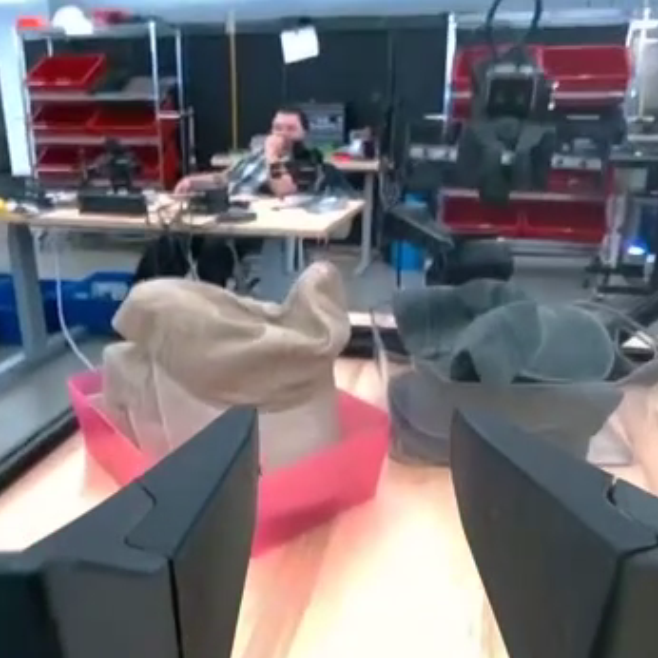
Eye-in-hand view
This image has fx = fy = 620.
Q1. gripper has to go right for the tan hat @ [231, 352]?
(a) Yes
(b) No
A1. b

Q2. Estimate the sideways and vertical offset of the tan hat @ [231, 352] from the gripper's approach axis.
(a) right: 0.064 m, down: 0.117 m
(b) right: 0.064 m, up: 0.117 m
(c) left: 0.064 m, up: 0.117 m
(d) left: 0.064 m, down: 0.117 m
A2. d

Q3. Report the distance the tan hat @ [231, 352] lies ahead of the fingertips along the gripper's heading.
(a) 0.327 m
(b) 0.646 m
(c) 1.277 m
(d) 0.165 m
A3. a

